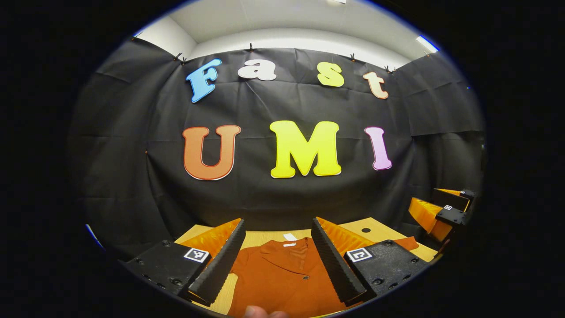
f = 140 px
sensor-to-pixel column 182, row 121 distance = 61.4 cm.
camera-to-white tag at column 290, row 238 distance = 60.4 cm.
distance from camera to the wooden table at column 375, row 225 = 60.1 cm.
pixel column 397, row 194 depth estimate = 68.8 cm.
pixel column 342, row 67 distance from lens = 70.4 cm.
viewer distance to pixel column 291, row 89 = 66.9 cm.
